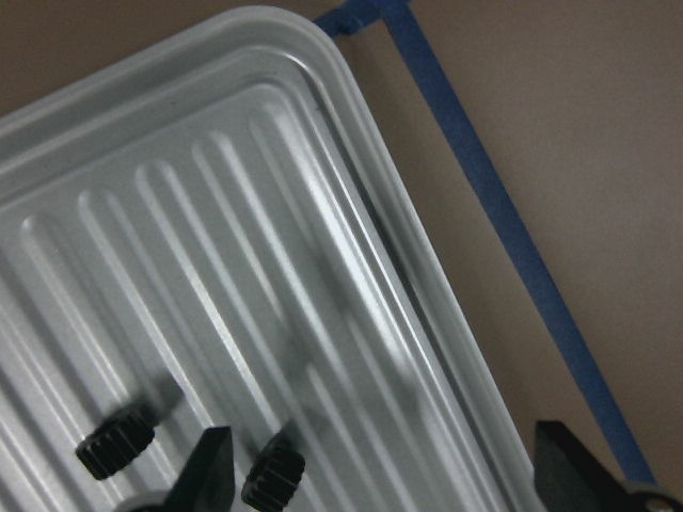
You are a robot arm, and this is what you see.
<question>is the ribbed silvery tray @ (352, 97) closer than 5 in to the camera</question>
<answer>no</answer>
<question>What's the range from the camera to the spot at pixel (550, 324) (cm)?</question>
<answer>18.0 cm from the camera.</answer>
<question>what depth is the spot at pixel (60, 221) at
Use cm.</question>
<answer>I'd say 15.7 cm.</answer>
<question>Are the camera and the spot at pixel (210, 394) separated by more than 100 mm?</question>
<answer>yes</answer>
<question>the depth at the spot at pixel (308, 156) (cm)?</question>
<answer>Looks like 16.3 cm.</answer>
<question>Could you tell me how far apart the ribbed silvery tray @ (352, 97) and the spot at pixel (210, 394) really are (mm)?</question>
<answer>Close to 109 mm.</answer>
